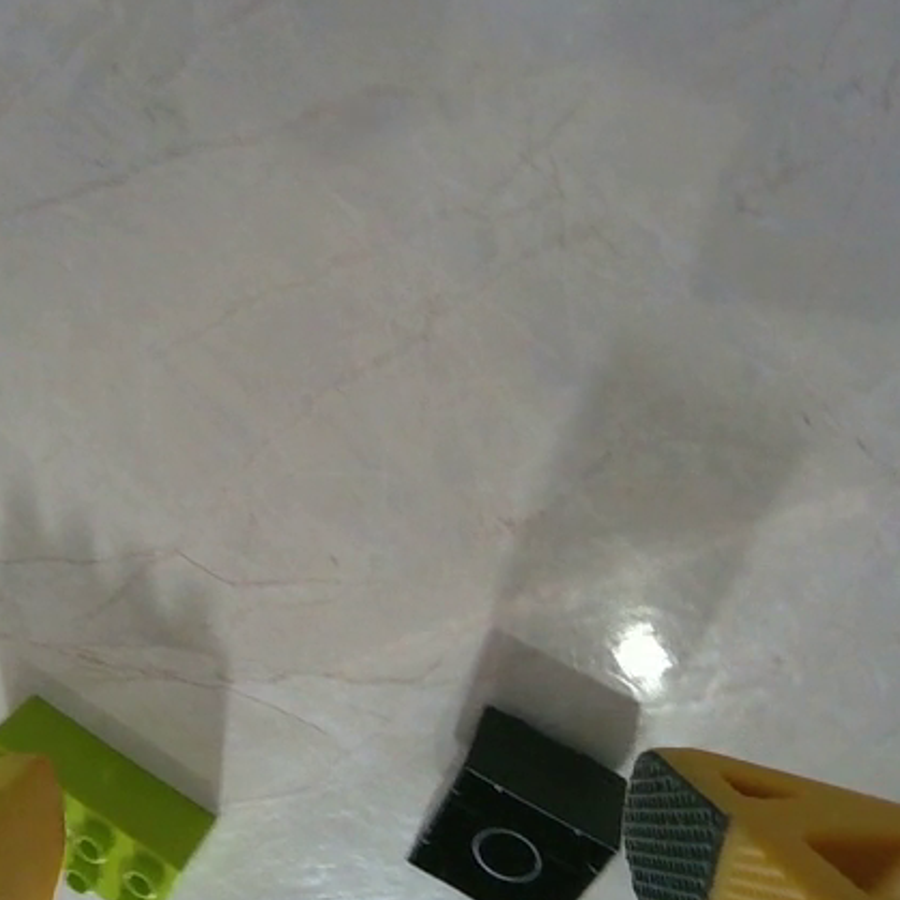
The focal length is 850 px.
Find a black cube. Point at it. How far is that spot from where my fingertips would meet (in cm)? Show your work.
Where the fingertips would meet: pixel (345, 798), depth ≈ 9.3 cm
Black cube: pixel (525, 849), depth ≈ 16.1 cm
Ahead = object depth - fingertip depth = 16.1 - 9.3 = 6.8 cm
Right of the fingertips ≈ 3.6 cm
Down from the fingertips ≈ 3.6 cm
Straight-line distance = √(ahead² + right² + down²) = √(6.8² + 3.6² + 3.6²) = 8.5 cm
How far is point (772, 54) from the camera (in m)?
0.118
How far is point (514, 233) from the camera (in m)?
0.141
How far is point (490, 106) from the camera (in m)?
0.135
